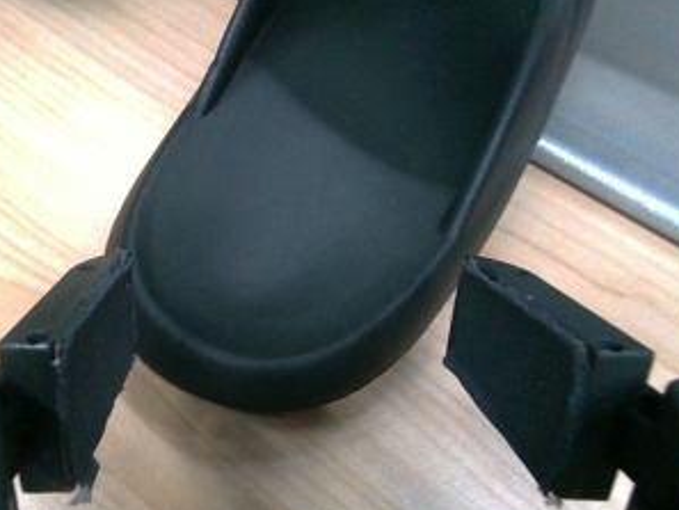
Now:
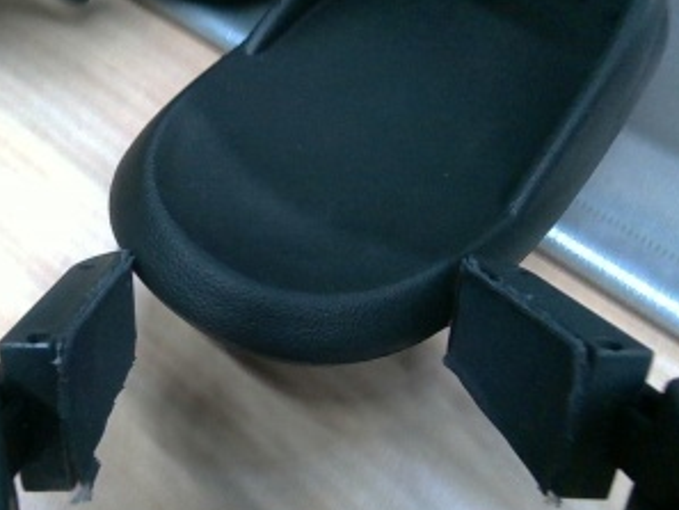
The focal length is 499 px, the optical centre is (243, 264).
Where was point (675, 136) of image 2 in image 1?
[615, 53]
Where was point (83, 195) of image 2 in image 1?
[120, 94]
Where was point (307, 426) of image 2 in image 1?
hidden
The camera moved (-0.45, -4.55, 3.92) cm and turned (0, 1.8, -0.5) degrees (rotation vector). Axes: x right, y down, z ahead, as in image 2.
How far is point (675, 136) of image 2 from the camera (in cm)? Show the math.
Match in image 1: (615, 53)
Lens distortion: small
Without the rotation = (615, 53) rotated by (0, -1.8, 0.5) degrees = (593, 61)
Shift in x = 593 − 675 = -82 px
Pixels from centre = 593 − 243 = 350 px
Depth = (focal length × move right − pixels from centre × move ahead) / shift = (499 × (-0.45) − 350 × 3.92) / (-82) = (-224.55 − 1372) / (-82) = -1596.55 / (-82) = 19.5 cm
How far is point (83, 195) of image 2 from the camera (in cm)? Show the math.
Match in image 1: (120, 94)
Lens distortion: small
Without the rotation = (120, 94) rotated by (0, -1.8, 0.5) degrees = (105, 91)
Shift in y = 91 − 195 = -104 px
Pixels from centre = 91 − 264 = -173 px
Depth = (focal length × move down − pixels from centre × move ahead) / shift = (499 × (-4.55) − (-173) × 3.92) / (-104) = (-2270.45 − (-678.16)) / (-104) = -1592.29 / (-104) = 15.3 cm
